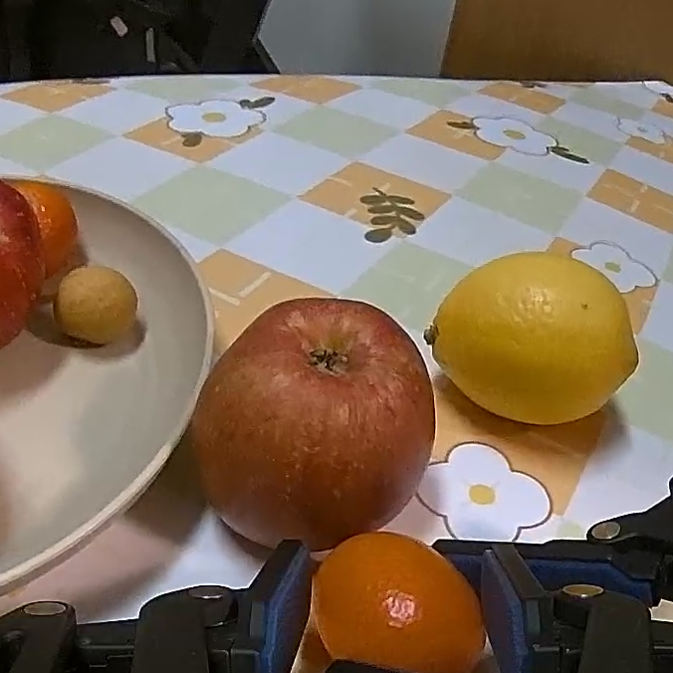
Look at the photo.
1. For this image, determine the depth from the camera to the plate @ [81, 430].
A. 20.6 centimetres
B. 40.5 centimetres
A
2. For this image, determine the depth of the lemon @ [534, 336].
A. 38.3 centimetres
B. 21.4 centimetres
B
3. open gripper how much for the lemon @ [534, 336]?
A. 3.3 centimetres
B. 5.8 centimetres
B
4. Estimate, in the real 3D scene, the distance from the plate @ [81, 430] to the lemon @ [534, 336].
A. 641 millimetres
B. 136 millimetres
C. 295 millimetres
B
